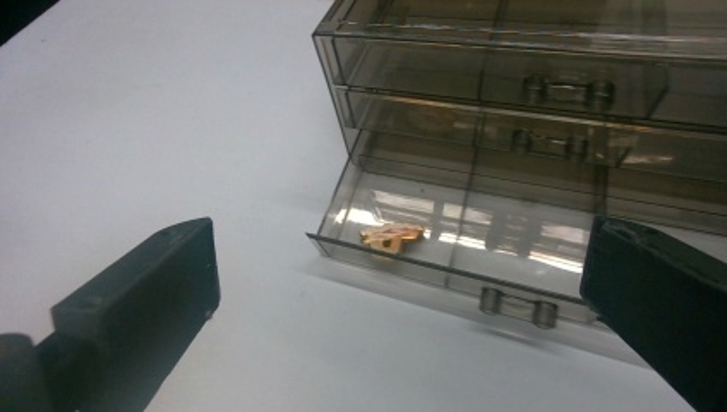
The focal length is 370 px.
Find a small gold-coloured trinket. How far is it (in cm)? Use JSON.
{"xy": [384, 237], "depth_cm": 21.8}
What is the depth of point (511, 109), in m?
0.178
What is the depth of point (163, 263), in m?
0.068
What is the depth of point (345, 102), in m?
0.212
